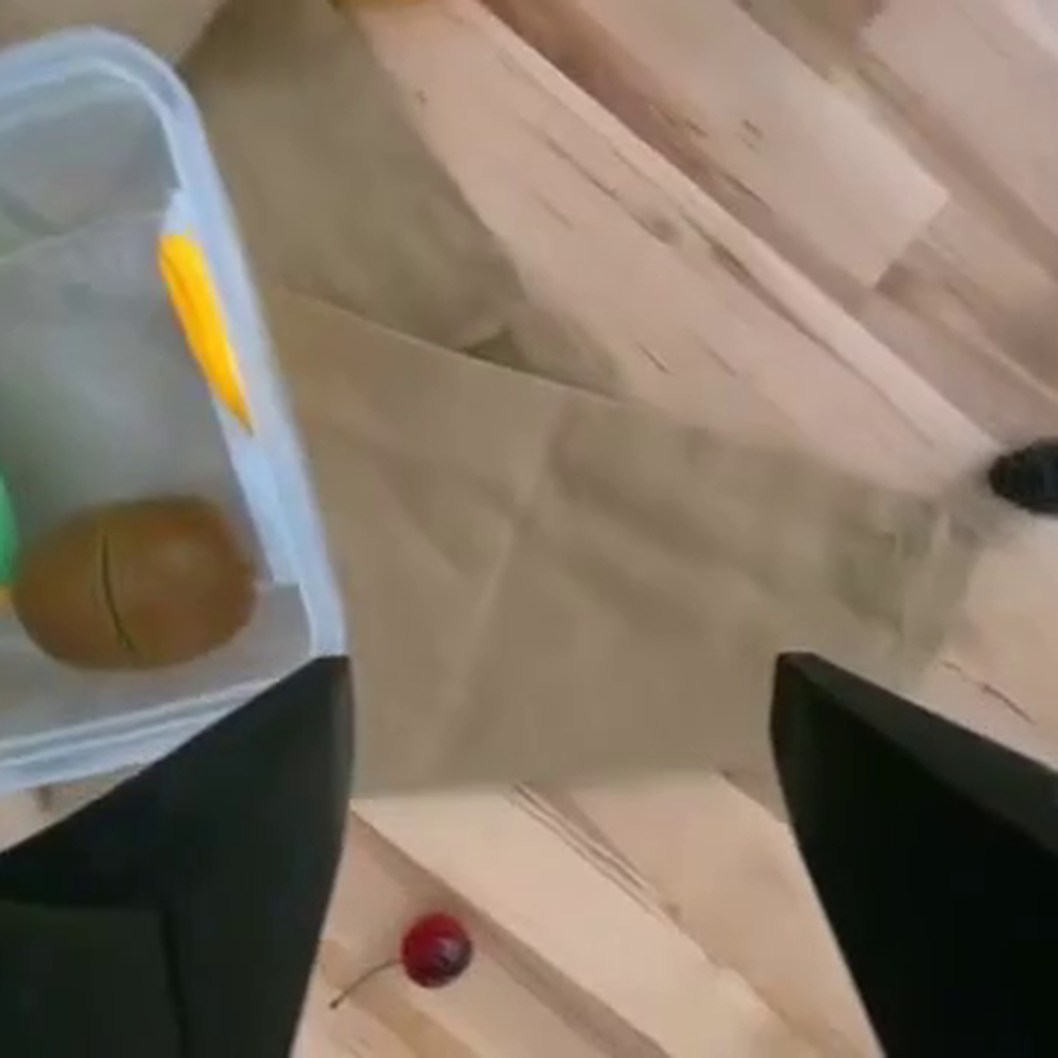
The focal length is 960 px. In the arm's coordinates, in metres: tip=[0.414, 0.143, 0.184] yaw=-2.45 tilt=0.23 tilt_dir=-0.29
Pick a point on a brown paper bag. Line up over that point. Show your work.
Brown paper bag: pixel (589, 559)
Spot straight below the gripper: (603, 491)
Offset right in the image ~ -0.004 m
Offset up in the image ~ -0.022 m
Image right, in the arm's axes = (cos(yaw), sin(yaw)) = (cos(-2.45), sin(-2.45)) = (-0.770, -0.638)
Image up, in the arm's axes = (-sin(yaw), cos(yaw)) = (0.638, -0.770)
Move = offset right * image right + offset up * image up = -0.004 * (-0.770, -0.638) + (-0.022) * (0.638, -0.770) = (-0.011, 0.019) m
New position = tip + move = (0.414, 0.143) + (-0.011, 0.019) = (0.403, 0.162) m
Distance to move = sqrt((-0.011)**2 + 0.019**2) = 0.022 m
Already lined up (within 0.02 m)? 0.022 >= 0.02, so no
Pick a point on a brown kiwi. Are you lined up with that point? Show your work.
Brown kiwi: pixel (139, 577)
Spot straight below the gripper: (603, 491)
Offset right in the image ~ -0.122 m
Offset up in the image ~ -0.019 m
Image right, in the arm's axes = (cos(yaw), sin(yaw)) = (cos(-2.45), sin(-2.45)) = (-0.770, -0.638)
Image up, in the arm's axes = (-sin(yaw), cos(yaw)) = (0.638, -0.770)
Move = offset right * image right + offset up * image up = -0.122 * (-0.770, -0.638) + (-0.019) * (0.638, -0.770) = (0.082, 0.092) m
New position = tip + move = (0.414, 0.143) + (0.082, 0.092) = (0.496, 0.235) m
Distance to move = sqrt(0.082**2 + 0.092**2) = 0.123 m
Lined up (within 0.02 m)? 0.123 >= 0.02, so no
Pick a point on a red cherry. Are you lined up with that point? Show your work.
Red cherry: pixel (436, 947)
Spot straight below the gripper: (603, 491)
Offset right in the image ~ -0.051 m
Offset up in the image ~ -0.155 m
Image right, in the arm's axes = (cos(yaw), sin(yaw)) = (cos(-2.45), sin(-2.45)) = (-0.770, -0.638)
Image up, in the arm's axes = (-sin(yaw), cos(yaw)) = (0.638, -0.770)
Move = offset right * image right + offset up * image up = -0.051 * (-0.770, -0.638) + (-0.155) * (0.638, -0.770) = (-0.060, 0.152) m
New position = tip + move = (0.414, 0.143) + (-0.060, 0.152) = (0.354, 0.295) m
Distance to move = sqrt((-0.060)**2 + 0.152**2) = 0.163 m
Lined up (within 0.02 m)? 0.163 >= 0.02, so no
